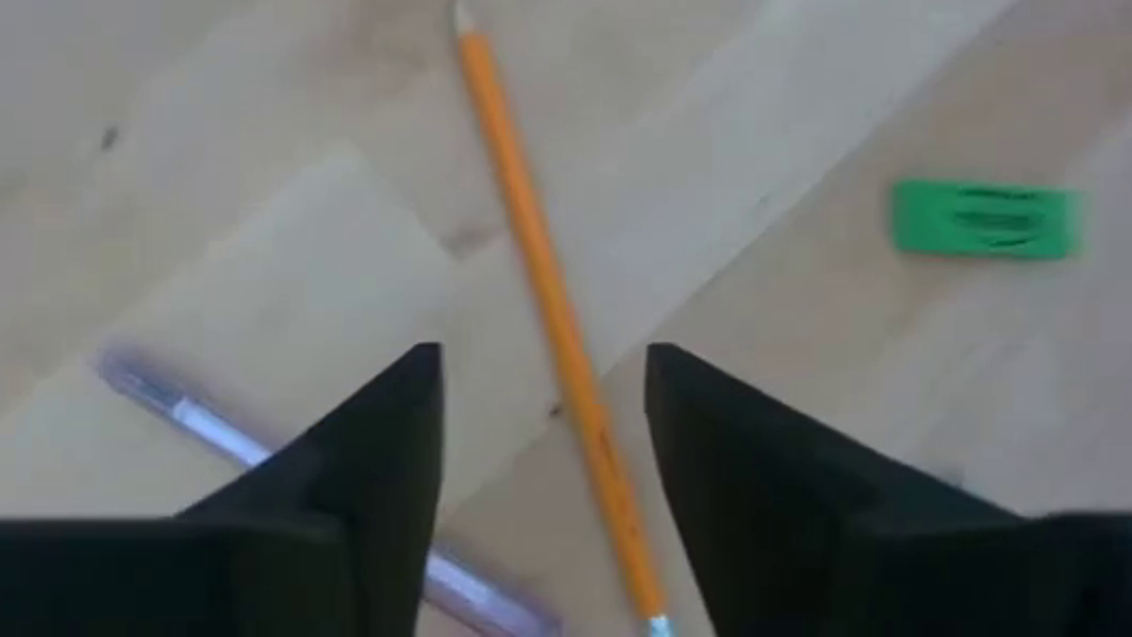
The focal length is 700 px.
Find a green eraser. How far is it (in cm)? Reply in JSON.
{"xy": [956, 218], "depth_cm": 18.9}
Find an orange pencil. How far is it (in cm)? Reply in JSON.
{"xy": [476, 57], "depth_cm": 18.9}
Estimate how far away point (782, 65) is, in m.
0.197
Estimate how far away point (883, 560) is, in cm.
5.3
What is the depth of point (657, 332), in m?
0.185
